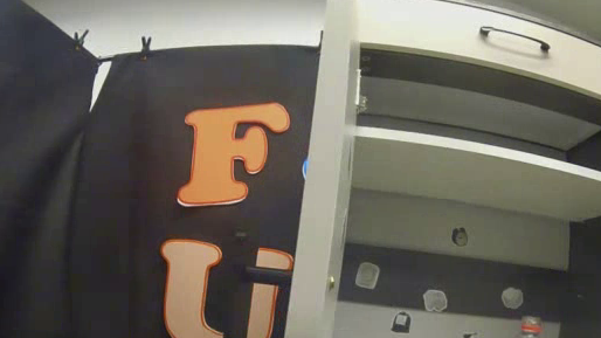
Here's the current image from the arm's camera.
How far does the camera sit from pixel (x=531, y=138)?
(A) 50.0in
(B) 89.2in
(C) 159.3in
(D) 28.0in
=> (D)
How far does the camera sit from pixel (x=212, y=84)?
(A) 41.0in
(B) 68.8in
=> (A)
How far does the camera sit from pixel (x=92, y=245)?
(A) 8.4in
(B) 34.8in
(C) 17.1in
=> (B)
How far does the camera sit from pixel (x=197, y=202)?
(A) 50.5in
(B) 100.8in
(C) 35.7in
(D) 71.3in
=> (C)
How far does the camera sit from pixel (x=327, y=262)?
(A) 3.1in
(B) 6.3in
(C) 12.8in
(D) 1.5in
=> (B)
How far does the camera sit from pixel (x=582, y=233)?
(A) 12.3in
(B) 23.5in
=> (B)
